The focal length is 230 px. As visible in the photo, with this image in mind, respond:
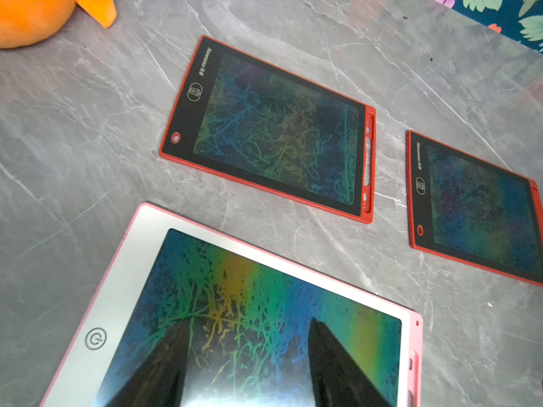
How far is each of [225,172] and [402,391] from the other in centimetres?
24.1

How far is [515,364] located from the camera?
0.26 metres

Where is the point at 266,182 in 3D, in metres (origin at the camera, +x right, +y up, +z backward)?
(-0.006, 0.019, -0.221)

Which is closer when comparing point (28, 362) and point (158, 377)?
point (158, 377)

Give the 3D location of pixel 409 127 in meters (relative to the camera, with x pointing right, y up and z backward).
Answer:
(0.180, 0.094, -0.312)

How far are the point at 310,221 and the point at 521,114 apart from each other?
44.6 centimetres

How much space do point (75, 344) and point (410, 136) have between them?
0.39 meters

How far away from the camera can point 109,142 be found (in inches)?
7.38

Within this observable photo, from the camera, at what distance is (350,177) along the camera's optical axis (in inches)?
10.00

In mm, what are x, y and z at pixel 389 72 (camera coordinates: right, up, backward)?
(165, 174, -331)

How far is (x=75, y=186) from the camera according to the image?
17.0 centimetres

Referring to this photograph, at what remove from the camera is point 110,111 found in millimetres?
194

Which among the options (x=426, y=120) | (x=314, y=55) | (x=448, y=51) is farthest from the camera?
(x=448, y=51)

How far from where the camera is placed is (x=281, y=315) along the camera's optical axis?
0.19 m

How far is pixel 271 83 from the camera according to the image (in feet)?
0.84

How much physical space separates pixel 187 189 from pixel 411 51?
389 mm

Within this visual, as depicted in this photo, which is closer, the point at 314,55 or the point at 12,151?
the point at 12,151

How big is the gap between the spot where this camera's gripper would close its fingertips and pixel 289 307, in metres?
0.11

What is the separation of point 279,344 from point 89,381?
134 mm

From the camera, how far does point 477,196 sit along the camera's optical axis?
0.31 m

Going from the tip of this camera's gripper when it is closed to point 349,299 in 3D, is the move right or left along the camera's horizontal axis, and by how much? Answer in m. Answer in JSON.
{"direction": "right", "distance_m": 0.077}

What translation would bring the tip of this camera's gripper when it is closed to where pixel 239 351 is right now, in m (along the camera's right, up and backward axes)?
(-0.019, -0.057, -0.080)

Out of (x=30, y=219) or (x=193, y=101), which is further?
(x=193, y=101)

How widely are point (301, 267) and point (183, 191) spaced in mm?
124

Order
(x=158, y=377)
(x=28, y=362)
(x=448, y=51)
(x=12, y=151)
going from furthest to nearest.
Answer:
(x=448, y=51) > (x=12, y=151) > (x=28, y=362) > (x=158, y=377)

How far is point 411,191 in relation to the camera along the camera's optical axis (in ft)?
0.91

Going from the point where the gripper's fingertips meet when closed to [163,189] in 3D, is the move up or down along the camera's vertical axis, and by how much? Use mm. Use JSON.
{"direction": "up", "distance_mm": 62}
